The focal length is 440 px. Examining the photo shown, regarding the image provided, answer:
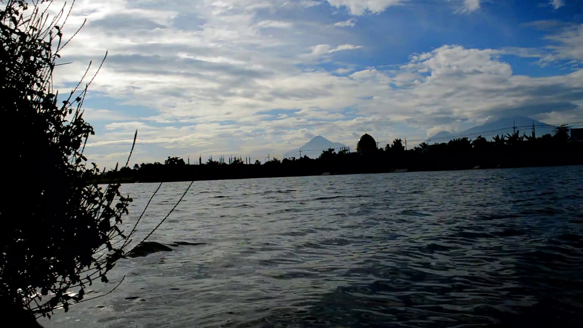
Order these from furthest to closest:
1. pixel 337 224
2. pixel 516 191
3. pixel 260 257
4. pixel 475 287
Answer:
pixel 516 191 → pixel 337 224 → pixel 260 257 → pixel 475 287

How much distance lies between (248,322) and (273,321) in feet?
1.22

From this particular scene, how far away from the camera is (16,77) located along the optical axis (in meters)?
5.20

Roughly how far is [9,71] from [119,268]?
736 cm

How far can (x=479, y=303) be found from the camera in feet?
22.7

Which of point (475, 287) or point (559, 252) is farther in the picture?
point (559, 252)

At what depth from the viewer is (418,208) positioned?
2155 cm

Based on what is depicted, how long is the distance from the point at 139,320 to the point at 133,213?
23079 millimetres

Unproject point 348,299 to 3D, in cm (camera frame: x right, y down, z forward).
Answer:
(97, 231, 756)

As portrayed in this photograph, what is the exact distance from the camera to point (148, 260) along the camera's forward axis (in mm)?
12086

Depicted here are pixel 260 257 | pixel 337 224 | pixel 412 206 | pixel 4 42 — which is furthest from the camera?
pixel 412 206

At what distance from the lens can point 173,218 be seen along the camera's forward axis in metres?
22.9

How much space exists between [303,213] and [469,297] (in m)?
15.2

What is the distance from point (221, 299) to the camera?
313 inches

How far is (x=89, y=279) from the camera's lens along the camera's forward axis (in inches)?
217

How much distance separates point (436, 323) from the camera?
20.4 feet

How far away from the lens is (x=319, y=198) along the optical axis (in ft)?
109

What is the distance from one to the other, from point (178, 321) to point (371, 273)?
417 centimetres

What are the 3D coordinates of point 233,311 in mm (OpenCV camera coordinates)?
(-953, 2418, 7277)

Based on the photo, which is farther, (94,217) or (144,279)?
(144,279)

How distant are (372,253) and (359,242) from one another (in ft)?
5.80

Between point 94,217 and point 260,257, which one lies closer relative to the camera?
point 94,217

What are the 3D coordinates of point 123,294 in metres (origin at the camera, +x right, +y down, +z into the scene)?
(-3.28, 2.55, 8.68)
